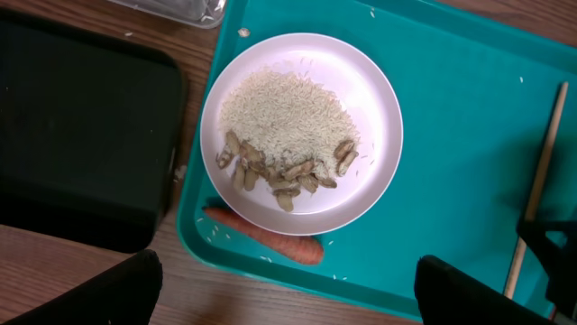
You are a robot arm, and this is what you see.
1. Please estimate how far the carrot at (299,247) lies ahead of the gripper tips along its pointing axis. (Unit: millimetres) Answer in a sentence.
Measured along the approach axis, the fingertips are short of the carrot at (299,247) by 154 millimetres.
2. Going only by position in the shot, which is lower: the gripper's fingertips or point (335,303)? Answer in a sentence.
Point (335,303) is lower in the shot.
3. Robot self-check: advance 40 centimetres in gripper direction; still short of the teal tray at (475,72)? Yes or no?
no
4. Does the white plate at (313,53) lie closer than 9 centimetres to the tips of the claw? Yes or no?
no
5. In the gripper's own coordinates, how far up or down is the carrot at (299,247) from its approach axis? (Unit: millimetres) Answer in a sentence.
The up/down move of the end effector in its own frame that lines it up with the carrot at (299,247) is 131 millimetres down.
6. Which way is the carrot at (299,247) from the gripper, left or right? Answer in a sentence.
To line up with the carrot at (299,247), the gripper must shift right.
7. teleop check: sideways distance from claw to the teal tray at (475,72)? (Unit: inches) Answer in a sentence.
To line the gripper up with the teal tray at (475,72), it needs to move 7.0 inches right.
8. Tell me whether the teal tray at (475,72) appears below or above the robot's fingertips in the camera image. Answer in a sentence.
In the camera image, the teal tray at (475,72) is above the robot's fingertips.
